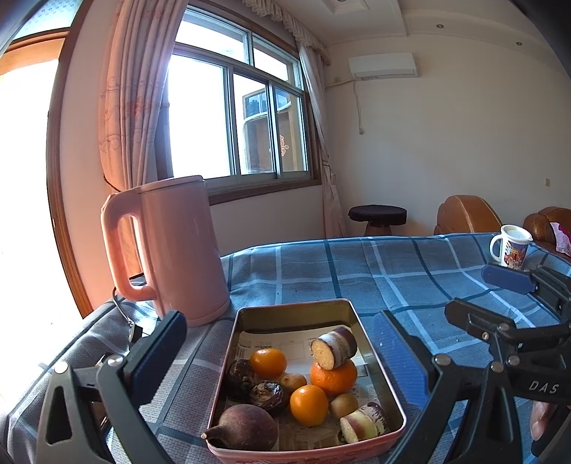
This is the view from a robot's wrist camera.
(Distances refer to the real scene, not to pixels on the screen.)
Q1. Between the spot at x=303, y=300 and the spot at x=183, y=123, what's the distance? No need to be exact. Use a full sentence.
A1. The straight-line distance between the spot at x=303, y=300 and the spot at x=183, y=123 is 1.2 m.

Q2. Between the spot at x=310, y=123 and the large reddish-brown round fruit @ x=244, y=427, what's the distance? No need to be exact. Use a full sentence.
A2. The straight-line distance between the spot at x=310, y=123 and the large reddish-brown round fruit @ x=244, y=427 is 2.5 m.

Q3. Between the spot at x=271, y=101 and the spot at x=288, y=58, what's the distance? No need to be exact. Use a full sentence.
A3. The straight-line distance between the spot at x=271, y=101 and the spot at x=288, y=58 is 0.8 m.

